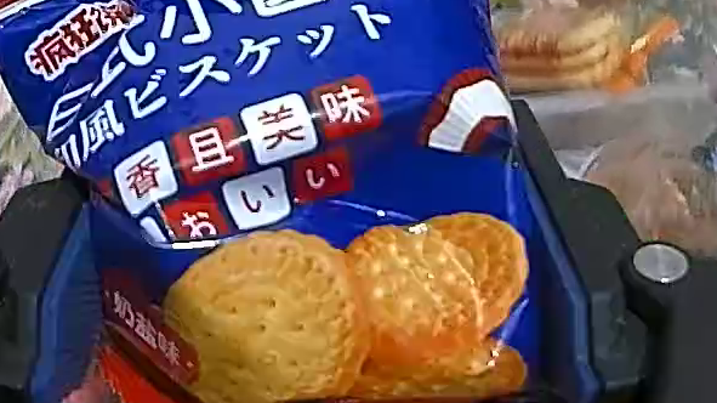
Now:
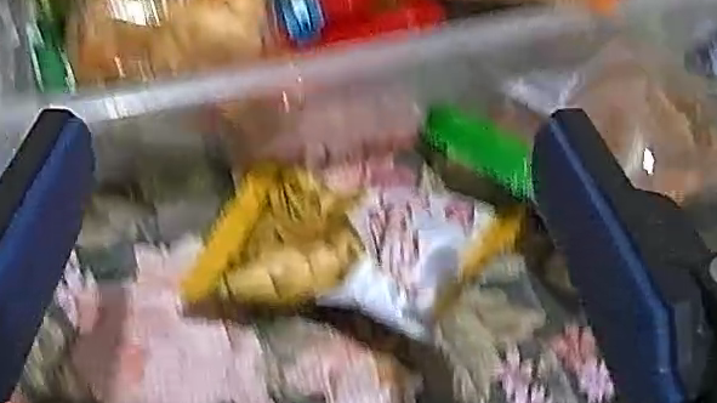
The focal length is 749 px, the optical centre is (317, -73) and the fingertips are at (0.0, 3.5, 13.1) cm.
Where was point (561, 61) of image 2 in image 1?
[585, 142]
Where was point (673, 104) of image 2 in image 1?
[674, 182]
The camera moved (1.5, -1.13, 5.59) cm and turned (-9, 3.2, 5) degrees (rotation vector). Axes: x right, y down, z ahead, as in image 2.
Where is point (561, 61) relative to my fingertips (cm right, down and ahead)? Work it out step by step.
In image 1: (585, 142)
Lens distortion: too large to triangulate
Estimated depth ≈ 20.2 cm
Right of the camera ≈ 6.9 cm
Down from the camera ≈ 3.8 cm
Offset = (right, down, depth) − fingertips = (6.9, 3.8, 20.2) − (0.0, 3.5, 13.1) = (6.9, 0.3, 7.1) cm
Would the fingertips close on that exact spot? no
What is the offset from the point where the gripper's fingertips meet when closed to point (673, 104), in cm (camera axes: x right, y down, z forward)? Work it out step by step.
In image 1: (674, 182)
Lens distortion: too large to triangulate
Estimated depth ≈ 20.6 cm
Right of the camera ≈ 10.9 cm
Down from the camera ≈ 5.4 cm
Offset = (right, down, depth) − fingertips = (10.9, 5.4, 20.6) − (0.0, 3.5, 13.1) = (10.9, 1.9, 7.5) cm
Would the fingertips close on that exact spot? no
